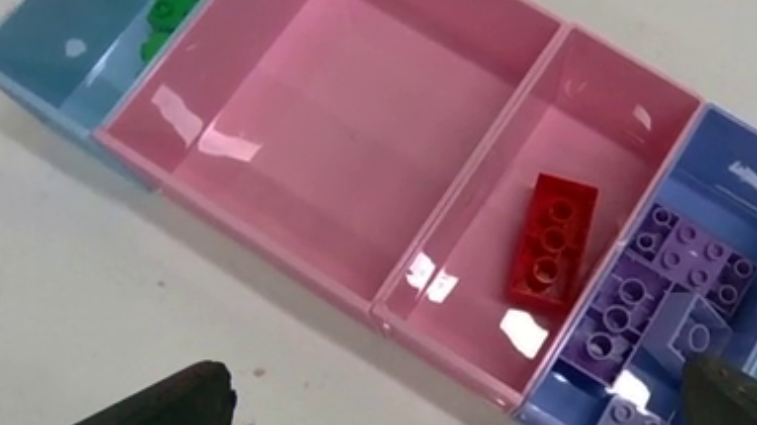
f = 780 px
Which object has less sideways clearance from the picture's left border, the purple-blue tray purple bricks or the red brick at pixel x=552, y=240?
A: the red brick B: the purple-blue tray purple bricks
A
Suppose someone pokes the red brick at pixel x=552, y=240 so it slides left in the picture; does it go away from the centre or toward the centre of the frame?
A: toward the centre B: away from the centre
A
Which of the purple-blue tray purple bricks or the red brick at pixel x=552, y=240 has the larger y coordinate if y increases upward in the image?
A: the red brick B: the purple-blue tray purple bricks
A
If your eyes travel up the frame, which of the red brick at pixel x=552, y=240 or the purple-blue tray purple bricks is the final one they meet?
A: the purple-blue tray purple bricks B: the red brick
B
